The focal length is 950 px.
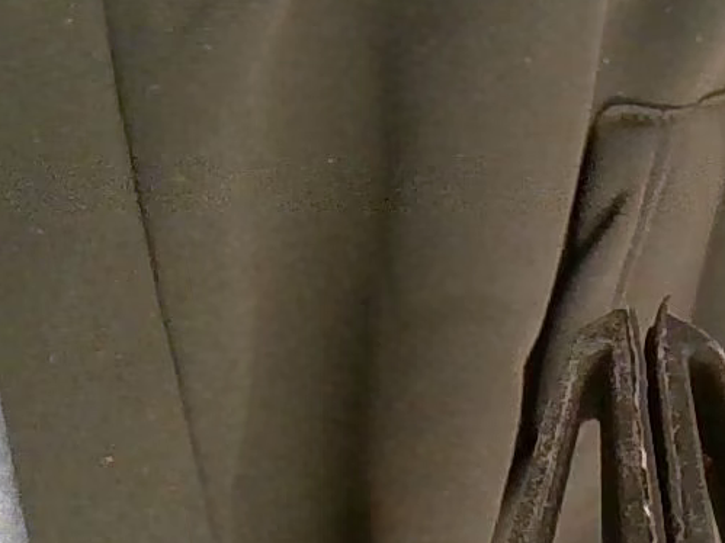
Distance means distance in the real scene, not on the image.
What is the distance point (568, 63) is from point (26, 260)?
101 mm

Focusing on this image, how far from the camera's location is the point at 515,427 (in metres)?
0.196

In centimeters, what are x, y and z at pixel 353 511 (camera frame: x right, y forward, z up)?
(-0.2, 21.0, -5.3)

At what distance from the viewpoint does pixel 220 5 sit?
0.166 metres

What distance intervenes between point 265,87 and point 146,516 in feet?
0.269

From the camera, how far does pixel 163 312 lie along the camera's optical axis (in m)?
0.175

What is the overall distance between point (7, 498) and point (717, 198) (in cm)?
18.1

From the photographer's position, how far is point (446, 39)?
180mm

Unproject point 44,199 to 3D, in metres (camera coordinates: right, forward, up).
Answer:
(-0.049, 0.163, 0.010)

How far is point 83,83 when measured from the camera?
0.525 feet

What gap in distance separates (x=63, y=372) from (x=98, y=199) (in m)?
0.030

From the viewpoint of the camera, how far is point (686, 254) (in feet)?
0.812

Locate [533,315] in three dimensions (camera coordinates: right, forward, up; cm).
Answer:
(3.5, 19.3, -0.9)

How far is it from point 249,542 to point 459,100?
102mm

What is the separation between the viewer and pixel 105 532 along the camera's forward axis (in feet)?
0.608

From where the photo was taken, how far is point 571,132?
0.188m

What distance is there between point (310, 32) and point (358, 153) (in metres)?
0.023

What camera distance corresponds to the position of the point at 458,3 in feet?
0.587
